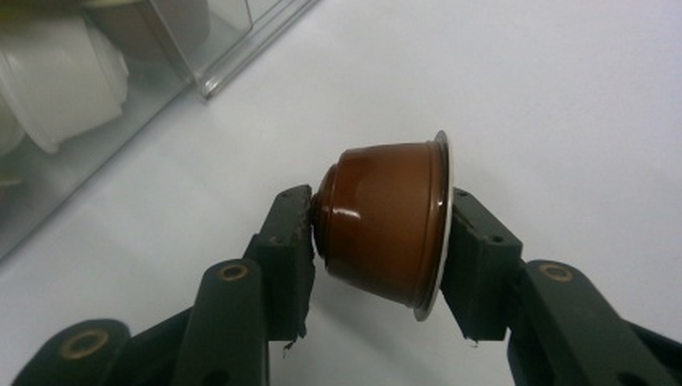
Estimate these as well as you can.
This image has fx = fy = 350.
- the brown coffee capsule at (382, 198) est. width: 3.4 centimeters.
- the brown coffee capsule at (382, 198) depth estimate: 8.5 centimeters.
